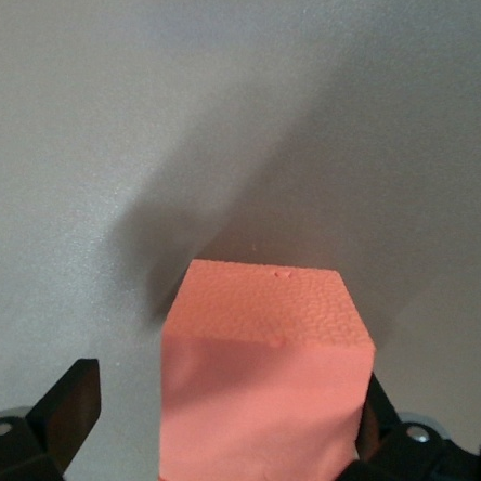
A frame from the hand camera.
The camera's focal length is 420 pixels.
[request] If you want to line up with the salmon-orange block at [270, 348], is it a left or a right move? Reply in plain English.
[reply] From what I can see, right.
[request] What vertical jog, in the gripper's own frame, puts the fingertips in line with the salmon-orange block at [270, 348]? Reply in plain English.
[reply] 0.033 m up in the wrist view.
